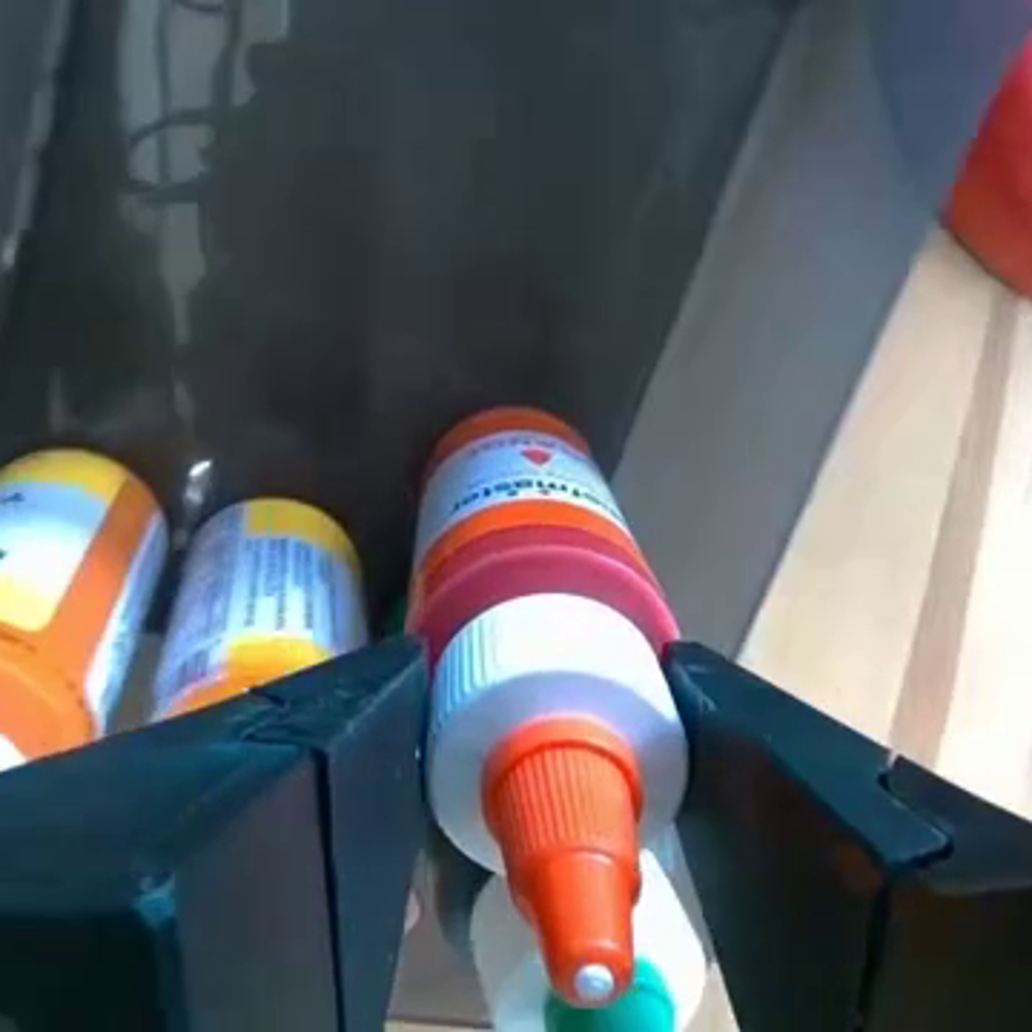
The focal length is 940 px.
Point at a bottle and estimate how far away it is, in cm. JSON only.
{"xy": [268, 617], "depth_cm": 15.2}
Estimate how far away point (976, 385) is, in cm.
21.0
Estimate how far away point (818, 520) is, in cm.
21.4
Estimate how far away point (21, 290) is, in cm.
16.3
